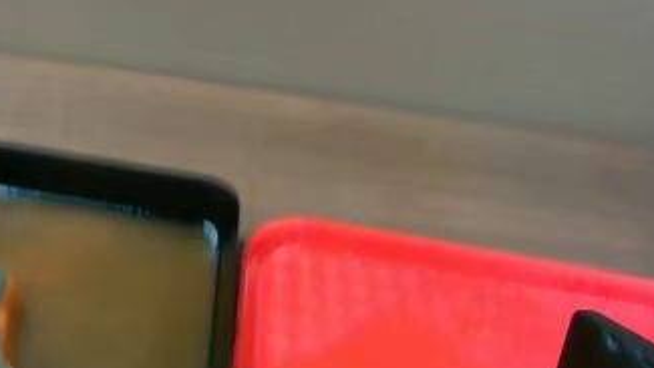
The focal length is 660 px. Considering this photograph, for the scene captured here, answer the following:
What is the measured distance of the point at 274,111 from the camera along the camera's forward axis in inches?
23.77

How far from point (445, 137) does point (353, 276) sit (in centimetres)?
24.8

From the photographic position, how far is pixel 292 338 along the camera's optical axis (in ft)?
1.252

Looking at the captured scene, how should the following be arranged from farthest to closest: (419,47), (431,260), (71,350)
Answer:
(419,47) → (431,260) → (71,350)

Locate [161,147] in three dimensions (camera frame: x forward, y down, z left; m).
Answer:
(0.512, -0.029, 0.132)

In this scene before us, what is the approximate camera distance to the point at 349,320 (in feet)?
1.332

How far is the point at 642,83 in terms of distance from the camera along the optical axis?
27.54 inches

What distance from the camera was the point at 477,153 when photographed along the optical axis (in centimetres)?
63.0

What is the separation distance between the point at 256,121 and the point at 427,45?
18.6cm

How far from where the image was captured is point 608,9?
645mm

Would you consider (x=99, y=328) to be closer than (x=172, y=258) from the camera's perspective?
Yes

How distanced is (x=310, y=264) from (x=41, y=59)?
34.2 centimetres

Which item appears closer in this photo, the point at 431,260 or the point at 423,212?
the point at 431,260

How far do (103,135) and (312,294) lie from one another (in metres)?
0.219

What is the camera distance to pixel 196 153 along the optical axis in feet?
1.694

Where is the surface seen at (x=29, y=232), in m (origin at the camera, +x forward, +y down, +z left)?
(0.391, 0.031, 0.185)

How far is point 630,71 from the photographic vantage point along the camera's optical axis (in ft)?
2.261

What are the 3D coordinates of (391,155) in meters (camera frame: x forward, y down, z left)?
(0.588, -0.026, -0.055)

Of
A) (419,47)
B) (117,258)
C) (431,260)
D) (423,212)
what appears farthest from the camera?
(419,47)

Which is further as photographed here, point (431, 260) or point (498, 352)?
point (431, 260)

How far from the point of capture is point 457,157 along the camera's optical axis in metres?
0.617

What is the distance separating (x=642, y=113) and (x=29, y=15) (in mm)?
625

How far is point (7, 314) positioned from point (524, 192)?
1.425 ft
